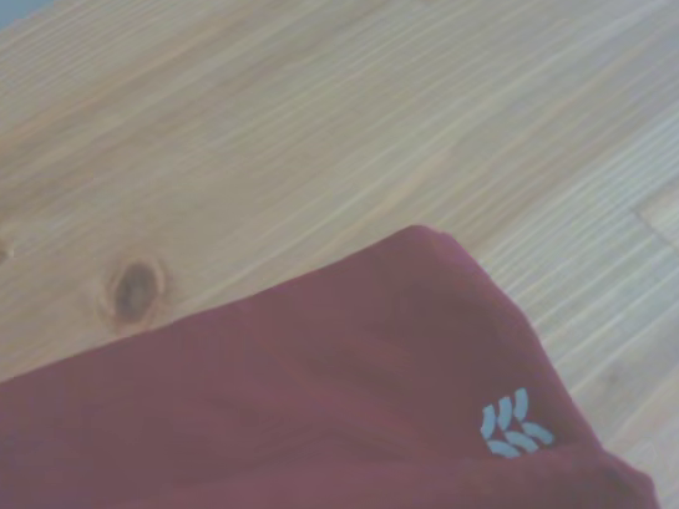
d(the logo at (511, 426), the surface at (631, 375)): 3.2 cm
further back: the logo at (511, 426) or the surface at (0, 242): the surface at (0, 242)
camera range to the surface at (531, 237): 20.4 cm
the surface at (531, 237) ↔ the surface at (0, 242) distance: 14.8 cm
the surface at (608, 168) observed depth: 21.1 cm
